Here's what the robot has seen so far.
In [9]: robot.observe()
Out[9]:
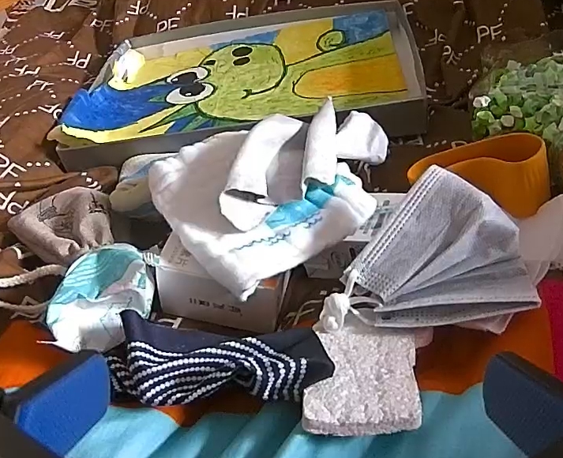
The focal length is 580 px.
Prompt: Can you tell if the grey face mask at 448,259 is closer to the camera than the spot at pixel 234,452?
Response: no

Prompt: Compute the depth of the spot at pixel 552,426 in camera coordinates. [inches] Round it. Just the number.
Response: 4

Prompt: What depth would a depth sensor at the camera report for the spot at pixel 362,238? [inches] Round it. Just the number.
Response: 15

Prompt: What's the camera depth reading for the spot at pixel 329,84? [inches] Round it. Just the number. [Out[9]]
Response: 24

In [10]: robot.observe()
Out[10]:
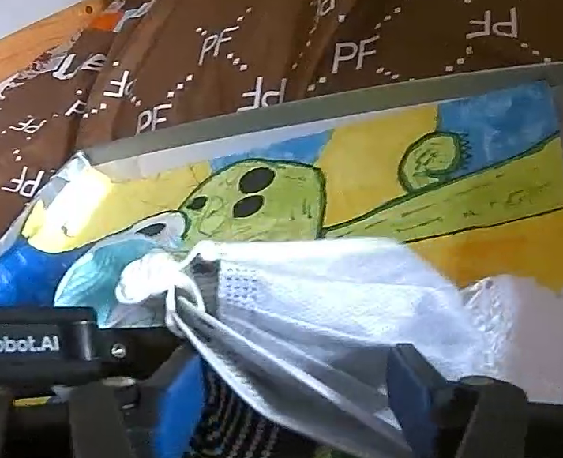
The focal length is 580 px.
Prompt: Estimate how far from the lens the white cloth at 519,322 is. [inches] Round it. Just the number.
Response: 8

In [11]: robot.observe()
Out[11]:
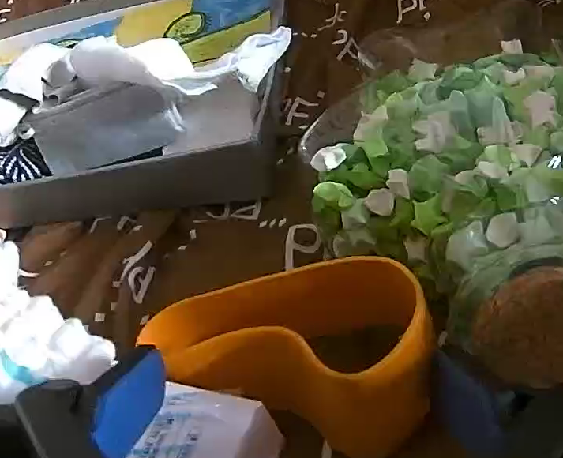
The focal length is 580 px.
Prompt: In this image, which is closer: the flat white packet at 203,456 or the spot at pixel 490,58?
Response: flat white packet at 203,456

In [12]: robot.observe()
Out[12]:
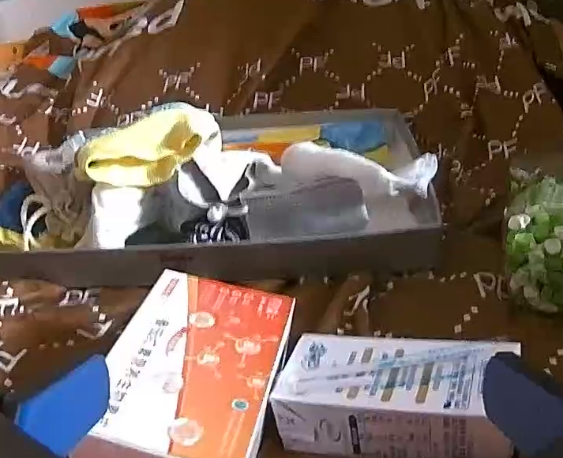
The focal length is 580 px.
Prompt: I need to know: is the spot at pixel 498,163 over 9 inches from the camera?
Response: yes

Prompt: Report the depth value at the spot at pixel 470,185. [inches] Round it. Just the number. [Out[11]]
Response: 7

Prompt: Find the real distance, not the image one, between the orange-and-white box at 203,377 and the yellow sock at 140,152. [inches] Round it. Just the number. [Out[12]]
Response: 8

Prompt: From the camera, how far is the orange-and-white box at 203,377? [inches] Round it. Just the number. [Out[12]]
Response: 10

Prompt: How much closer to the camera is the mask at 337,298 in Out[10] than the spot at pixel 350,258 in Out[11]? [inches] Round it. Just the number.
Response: 1

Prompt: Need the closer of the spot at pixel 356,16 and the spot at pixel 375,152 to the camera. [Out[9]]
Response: spot at pixel 375,152

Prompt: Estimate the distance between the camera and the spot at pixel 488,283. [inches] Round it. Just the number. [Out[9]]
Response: 12

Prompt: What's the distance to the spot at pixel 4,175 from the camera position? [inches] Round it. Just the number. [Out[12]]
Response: 21

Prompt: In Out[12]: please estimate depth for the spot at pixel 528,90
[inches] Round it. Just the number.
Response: 23

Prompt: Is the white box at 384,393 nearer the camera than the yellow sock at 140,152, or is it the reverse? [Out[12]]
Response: white box

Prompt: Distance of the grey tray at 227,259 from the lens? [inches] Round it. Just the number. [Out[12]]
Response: 16

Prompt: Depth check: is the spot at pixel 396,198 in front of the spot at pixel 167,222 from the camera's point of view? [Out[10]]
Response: yes

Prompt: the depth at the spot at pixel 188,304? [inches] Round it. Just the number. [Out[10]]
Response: 6

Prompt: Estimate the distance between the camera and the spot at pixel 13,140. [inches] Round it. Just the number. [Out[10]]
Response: 22

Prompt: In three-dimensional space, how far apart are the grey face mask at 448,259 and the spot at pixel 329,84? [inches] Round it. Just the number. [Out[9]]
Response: 14

